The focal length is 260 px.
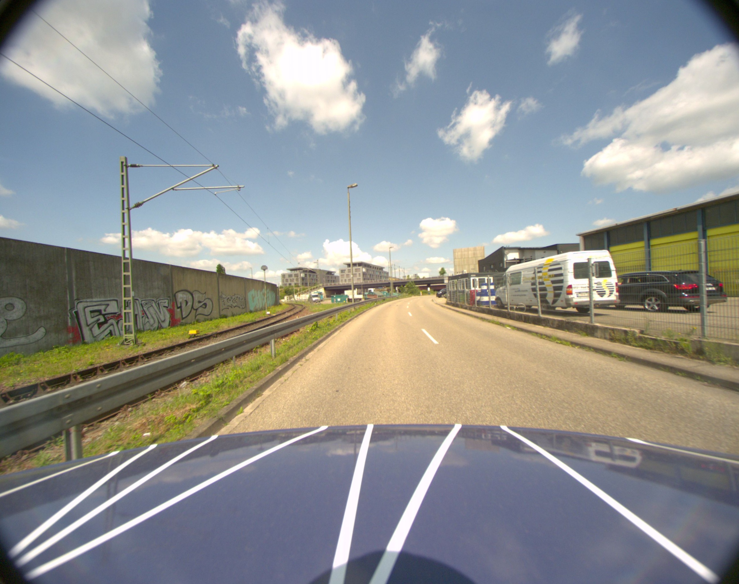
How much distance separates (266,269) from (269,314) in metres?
4.73

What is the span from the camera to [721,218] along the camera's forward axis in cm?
1662

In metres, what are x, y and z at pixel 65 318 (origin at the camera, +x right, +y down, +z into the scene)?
(-12.05, 0.93, 10.23)

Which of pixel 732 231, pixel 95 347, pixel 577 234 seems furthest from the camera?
pixel 577 234

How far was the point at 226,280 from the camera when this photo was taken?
78.7 feet

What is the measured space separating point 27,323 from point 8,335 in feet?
1.96

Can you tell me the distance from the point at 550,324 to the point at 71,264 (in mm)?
18729

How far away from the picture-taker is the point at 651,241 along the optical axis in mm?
20543

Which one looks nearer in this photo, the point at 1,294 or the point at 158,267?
the point at 1,294

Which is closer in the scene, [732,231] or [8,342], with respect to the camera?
[8,342]

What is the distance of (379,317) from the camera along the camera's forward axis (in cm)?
1676

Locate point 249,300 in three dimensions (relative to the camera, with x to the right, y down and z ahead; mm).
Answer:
(-13755, 649, 29246)

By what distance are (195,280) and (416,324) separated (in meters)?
16.6

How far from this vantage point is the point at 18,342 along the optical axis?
8777 mm

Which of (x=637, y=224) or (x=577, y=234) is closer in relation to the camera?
(x=637, y=224)

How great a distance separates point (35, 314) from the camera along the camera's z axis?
932 centimetres

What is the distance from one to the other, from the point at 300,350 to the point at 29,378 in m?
7.11

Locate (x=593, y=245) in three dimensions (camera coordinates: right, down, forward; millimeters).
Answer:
(21888, -4899, 25555)

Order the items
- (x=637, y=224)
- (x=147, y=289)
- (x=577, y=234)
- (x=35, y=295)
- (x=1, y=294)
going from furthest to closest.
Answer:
(x=577, y=234)
(x=637, y=224)
(x=147, y=289)
(x=35, y=295)
(x=1, y=294)

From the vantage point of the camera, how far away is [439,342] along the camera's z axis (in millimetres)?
8462

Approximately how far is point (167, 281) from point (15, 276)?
7.25 meters

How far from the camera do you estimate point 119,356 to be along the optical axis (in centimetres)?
936

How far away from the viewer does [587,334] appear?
7557 mm
